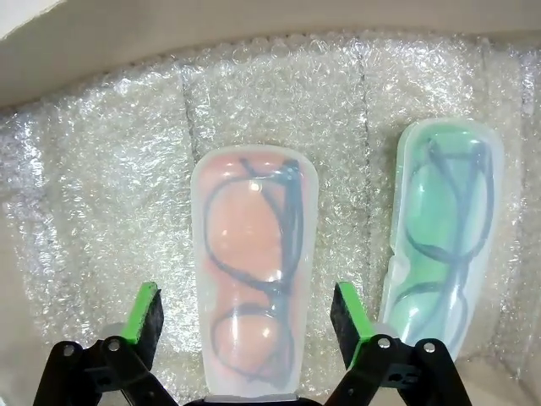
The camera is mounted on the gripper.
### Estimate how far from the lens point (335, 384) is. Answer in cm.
20

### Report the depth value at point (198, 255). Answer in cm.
17

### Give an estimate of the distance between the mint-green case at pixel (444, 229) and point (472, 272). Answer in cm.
4

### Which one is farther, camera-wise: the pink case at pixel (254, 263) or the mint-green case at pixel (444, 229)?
pink case

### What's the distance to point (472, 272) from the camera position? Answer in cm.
15

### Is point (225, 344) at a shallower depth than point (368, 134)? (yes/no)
no

